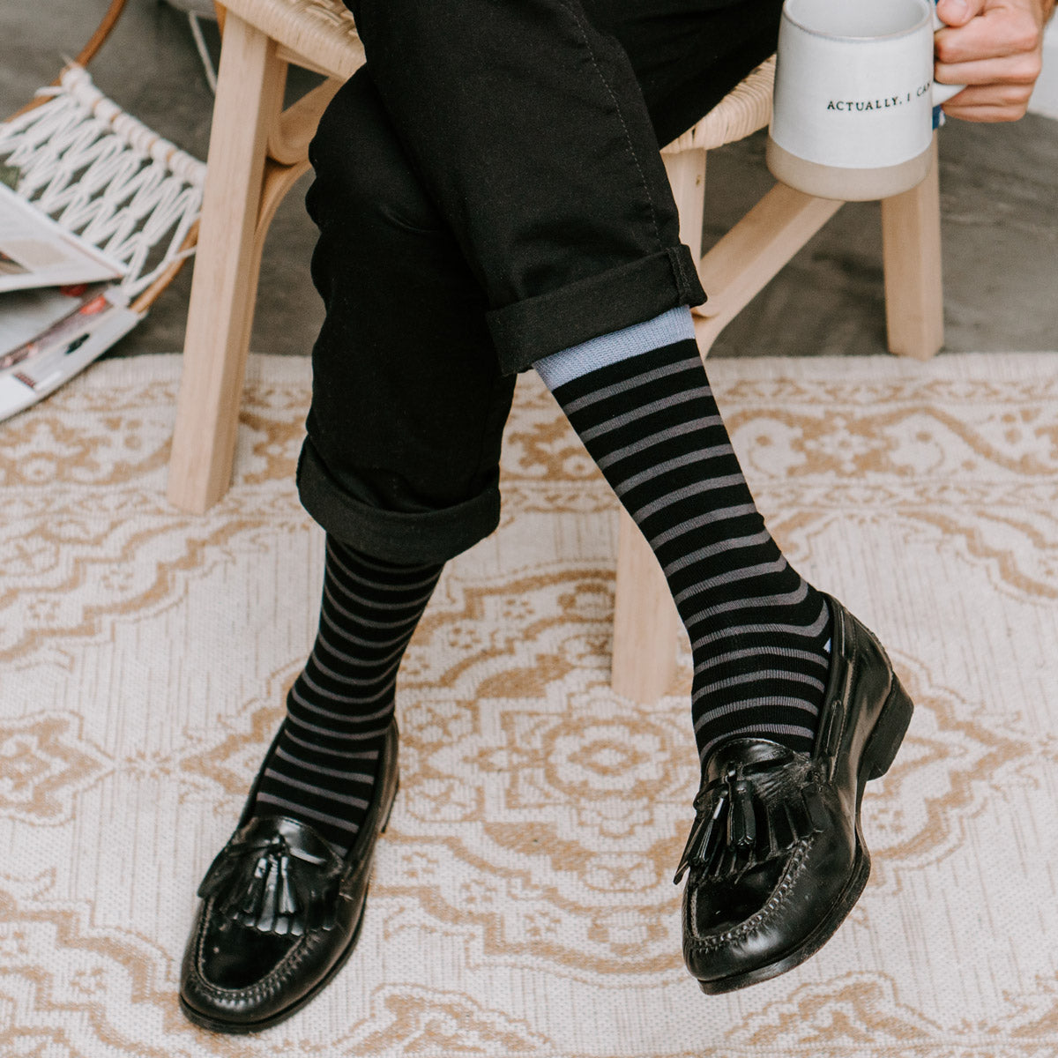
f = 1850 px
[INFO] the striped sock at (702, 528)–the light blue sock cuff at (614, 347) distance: 0.122 meters
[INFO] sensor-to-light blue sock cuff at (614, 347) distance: 1.112 meters
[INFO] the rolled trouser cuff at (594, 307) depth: 1.097 meters
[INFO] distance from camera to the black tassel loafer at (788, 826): 1.113 meters
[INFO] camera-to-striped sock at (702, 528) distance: 1.126 meters
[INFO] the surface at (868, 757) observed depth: 1.211 meters
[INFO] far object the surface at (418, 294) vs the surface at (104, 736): the surface at (104, 736)
